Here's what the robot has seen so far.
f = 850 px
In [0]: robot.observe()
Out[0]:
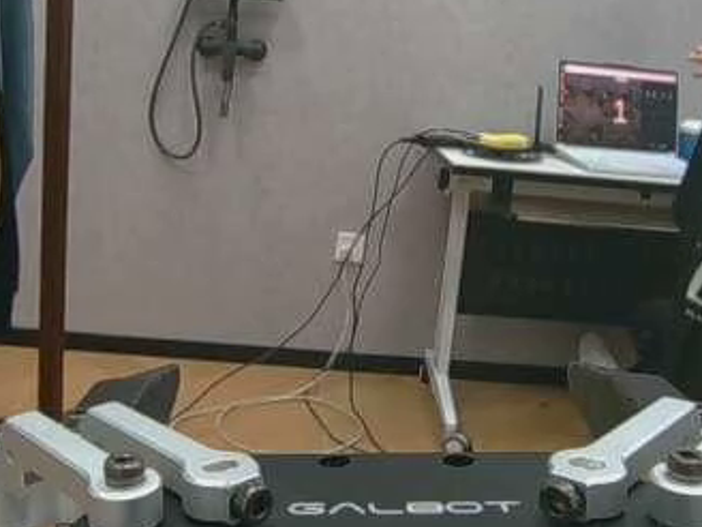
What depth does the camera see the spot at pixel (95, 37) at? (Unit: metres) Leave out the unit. 2.31
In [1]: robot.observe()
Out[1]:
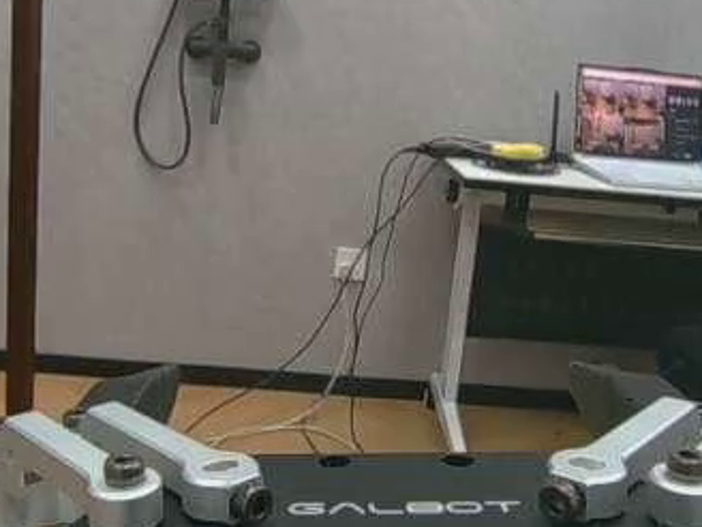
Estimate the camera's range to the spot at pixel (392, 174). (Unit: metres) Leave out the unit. 2.29
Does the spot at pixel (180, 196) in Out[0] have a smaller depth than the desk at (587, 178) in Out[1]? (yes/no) no
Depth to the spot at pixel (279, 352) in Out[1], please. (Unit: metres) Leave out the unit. 2.40
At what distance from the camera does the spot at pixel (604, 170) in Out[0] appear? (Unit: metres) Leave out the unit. 2.03
